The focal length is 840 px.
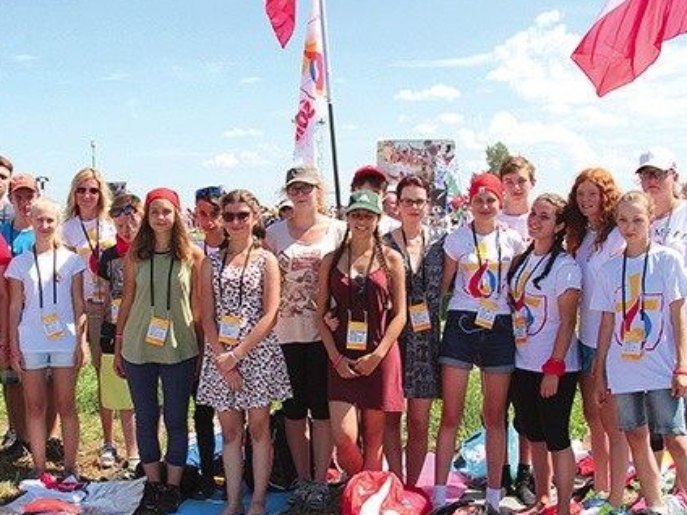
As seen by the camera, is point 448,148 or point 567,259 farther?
point 448,148

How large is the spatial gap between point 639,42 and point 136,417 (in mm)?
5188

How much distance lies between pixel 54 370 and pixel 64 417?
332 mm

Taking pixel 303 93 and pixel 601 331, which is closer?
pixel 601 331

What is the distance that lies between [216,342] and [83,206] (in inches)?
65.5

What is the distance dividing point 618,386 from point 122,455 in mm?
3513

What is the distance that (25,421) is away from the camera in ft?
19.3

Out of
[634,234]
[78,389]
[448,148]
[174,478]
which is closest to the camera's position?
[634,234]

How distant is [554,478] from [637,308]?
107cm

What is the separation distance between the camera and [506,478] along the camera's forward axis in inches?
206

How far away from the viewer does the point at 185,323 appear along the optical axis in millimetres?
4791

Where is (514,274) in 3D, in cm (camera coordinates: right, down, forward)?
(91, 9, 455)

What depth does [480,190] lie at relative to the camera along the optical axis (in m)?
4.62

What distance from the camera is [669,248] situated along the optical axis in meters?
4.28

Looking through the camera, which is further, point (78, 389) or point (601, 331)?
point (78, 389)

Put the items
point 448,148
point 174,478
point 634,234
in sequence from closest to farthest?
point 634,234, point 174,478, point 448,148

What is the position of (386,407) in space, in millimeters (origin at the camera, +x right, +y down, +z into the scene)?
(231, 814, 4564)

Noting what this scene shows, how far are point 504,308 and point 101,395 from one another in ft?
9.42

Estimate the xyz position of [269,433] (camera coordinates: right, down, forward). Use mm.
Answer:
(-427, 1018, 4809)

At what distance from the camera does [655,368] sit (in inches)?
163

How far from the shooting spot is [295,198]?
4648 millimetres

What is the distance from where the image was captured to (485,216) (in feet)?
15.2

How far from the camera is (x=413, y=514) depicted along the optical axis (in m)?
4.50
